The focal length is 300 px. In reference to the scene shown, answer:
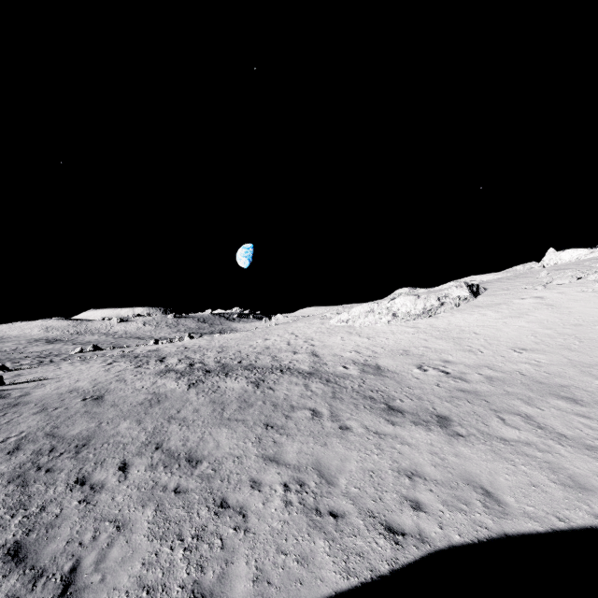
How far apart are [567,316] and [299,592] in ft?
80.2

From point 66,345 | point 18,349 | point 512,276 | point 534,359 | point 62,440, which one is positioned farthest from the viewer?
point 66,345

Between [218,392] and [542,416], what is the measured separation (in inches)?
550

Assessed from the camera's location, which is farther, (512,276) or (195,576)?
(512,276)

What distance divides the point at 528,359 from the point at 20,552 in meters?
21.1

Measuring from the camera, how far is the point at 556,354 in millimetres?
16422

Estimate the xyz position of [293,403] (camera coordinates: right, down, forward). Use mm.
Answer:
(-237, 4805, 13789)

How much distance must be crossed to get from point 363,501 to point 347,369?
11.0 metres

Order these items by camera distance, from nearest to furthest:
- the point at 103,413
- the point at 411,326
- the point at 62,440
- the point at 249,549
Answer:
the point at 249,549
the point at 62,440
the point at 103,413
the point at 411,326

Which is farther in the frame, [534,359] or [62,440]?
[534,359]

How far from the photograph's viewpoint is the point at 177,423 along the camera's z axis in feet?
38.4

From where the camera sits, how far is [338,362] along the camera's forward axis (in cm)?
2030

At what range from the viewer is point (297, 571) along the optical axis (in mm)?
5727

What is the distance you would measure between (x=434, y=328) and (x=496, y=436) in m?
15.6

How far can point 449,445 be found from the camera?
986 cm

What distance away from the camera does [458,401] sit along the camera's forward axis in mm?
13000

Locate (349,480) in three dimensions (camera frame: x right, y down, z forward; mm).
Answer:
(1412, 5038, 8289)

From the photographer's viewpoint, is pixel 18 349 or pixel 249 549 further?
pixel 18 349

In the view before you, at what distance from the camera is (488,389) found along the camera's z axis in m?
13.9

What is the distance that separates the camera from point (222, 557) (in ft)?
19.7

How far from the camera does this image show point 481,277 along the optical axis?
3847cm

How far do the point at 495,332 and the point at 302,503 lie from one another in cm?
1973

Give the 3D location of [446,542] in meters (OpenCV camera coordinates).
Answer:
(3.12, 5.15, 6.33)
